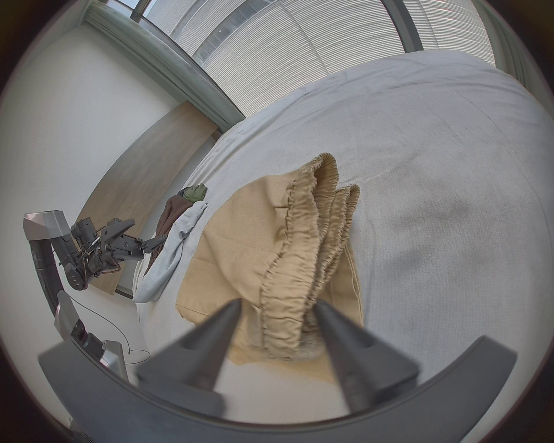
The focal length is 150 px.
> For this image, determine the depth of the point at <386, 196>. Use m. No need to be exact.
The point at <386, 196> is at a depth of 0.14 m.
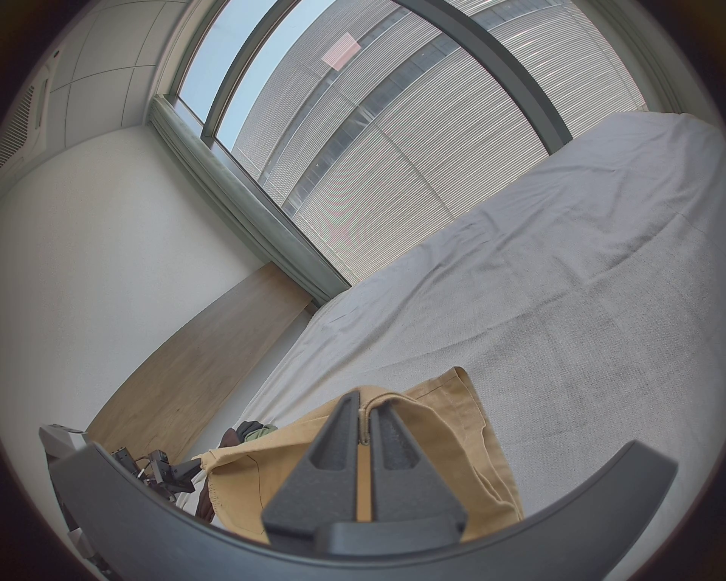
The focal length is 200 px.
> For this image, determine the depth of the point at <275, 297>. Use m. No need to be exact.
The point at <275, 297> is at a depth of 1.14 m.
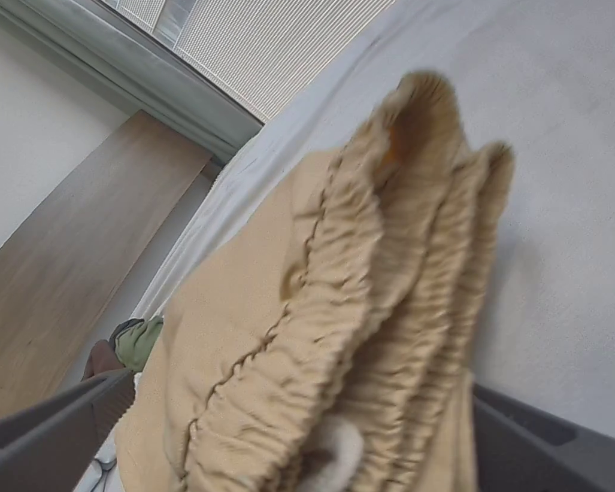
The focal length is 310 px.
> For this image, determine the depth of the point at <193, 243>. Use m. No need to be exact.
The point at <193, 243> is at a depth of 0.70 m.
